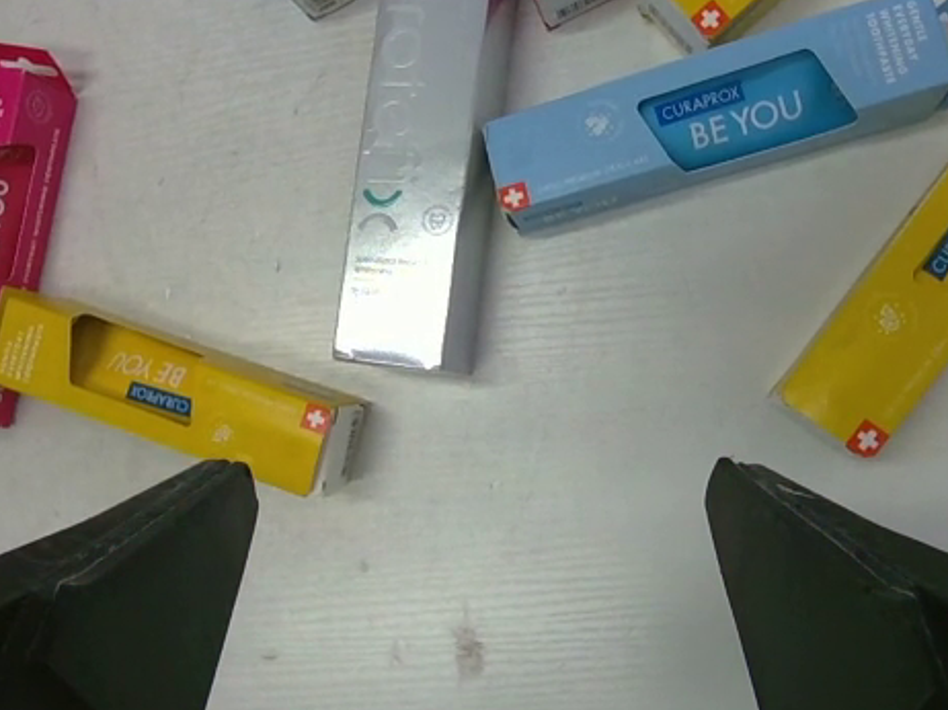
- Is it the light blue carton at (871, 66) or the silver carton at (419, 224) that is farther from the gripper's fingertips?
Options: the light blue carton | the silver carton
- the light blue carton
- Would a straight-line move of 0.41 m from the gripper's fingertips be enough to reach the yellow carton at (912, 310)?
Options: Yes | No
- Yes
